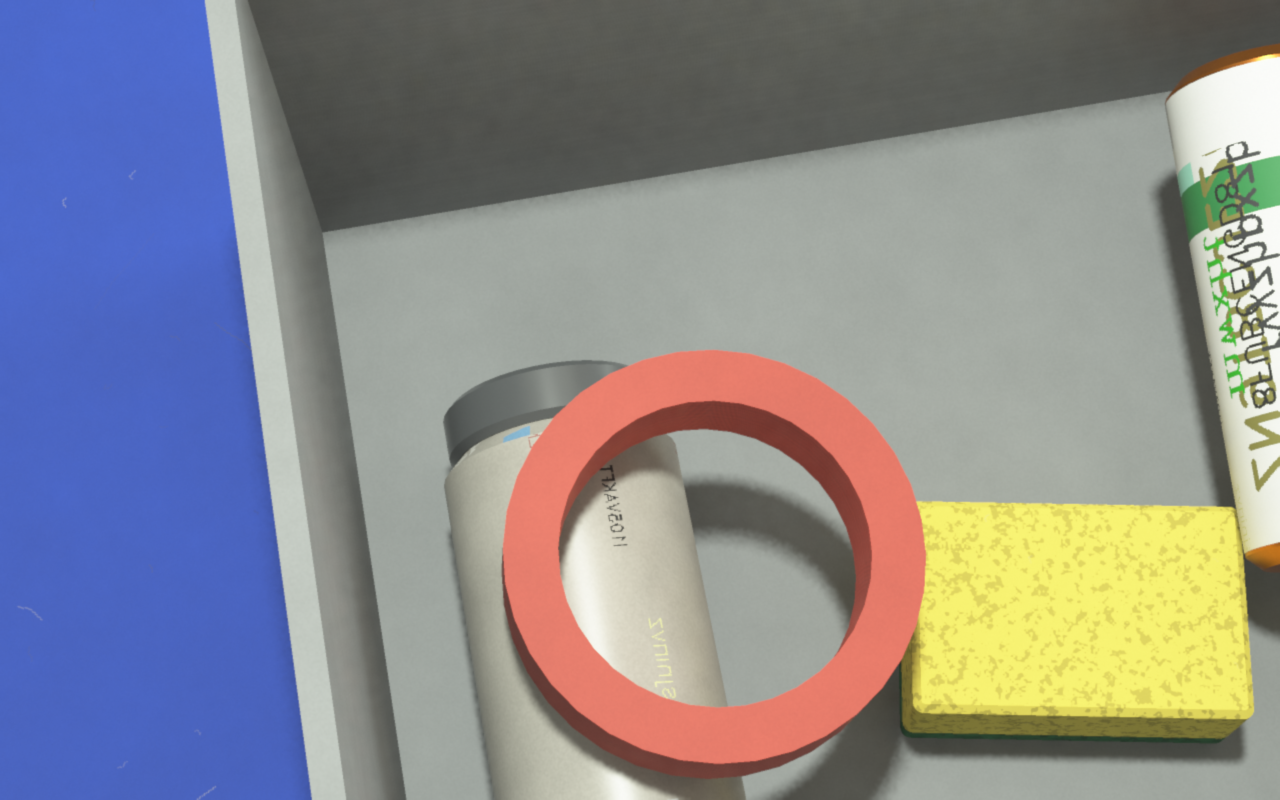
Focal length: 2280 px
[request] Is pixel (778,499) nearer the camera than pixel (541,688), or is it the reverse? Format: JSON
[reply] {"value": "pixel (541,688)"}
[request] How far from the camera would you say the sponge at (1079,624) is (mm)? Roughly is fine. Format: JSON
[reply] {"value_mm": 597}
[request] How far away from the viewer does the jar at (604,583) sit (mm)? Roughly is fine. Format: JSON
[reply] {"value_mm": 571}
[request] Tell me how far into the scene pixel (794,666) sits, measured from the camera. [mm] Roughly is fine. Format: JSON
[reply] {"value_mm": 628}
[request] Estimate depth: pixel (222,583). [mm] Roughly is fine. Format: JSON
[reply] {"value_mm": 639}
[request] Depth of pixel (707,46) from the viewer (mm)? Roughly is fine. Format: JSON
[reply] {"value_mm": 609}
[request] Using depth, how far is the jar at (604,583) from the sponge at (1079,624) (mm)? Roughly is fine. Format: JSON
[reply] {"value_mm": 127}
